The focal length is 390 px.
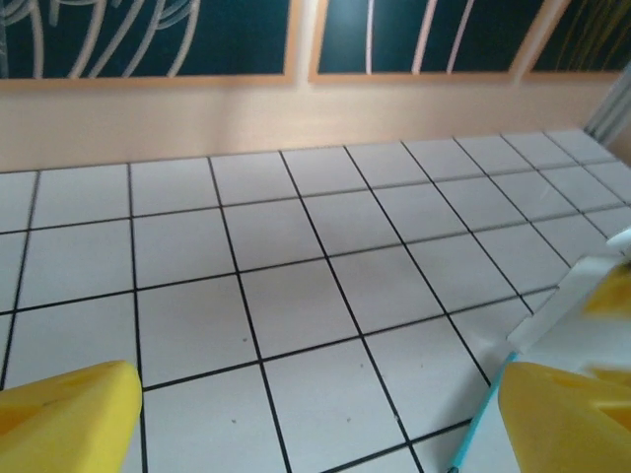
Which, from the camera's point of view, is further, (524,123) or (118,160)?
(524,123)

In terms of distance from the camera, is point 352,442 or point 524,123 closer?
point 352,442

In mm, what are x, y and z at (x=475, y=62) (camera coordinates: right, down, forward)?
(231, -251, 551)

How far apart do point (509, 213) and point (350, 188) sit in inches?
8.84

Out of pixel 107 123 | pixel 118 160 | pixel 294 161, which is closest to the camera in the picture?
pixel 107 123

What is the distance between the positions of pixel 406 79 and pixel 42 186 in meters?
0.48

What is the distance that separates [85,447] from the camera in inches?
2.88

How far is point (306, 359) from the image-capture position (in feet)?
1.16

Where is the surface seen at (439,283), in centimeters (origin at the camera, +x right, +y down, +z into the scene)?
(14.0, 5.0, 43.5)

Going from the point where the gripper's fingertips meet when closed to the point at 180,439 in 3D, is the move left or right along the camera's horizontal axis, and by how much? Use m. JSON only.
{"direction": "left", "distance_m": 0.103}

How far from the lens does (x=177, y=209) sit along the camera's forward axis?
453 mm

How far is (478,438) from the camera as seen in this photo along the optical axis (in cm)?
32.7

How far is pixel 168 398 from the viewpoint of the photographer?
1.031 ft

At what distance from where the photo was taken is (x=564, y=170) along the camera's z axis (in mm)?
632

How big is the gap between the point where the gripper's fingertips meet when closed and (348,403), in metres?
0.26

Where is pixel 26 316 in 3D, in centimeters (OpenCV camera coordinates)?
(-25.5, 6.9, 34.2)

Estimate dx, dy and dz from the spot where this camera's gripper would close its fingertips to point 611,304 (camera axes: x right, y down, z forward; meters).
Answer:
(0.157, 0.001, 0.112)

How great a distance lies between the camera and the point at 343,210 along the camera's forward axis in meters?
0.49

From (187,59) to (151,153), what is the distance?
0.429ft

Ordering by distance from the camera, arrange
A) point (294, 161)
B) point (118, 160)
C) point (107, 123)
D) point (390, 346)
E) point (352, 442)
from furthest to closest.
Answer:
point (294, 161) → point (118, 160) → point (107, 123) → point (390, 346) → point (352, 442)

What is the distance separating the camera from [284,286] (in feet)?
1.32

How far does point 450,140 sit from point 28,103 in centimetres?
57.8

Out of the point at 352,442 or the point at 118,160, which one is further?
the point at 118,160

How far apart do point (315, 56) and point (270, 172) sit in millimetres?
154

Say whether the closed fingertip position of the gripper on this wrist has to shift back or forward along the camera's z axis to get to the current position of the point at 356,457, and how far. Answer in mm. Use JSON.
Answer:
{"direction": "forward", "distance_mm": 211}

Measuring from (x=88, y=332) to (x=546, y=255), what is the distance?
1.710 ft

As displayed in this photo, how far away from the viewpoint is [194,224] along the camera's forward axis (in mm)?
442
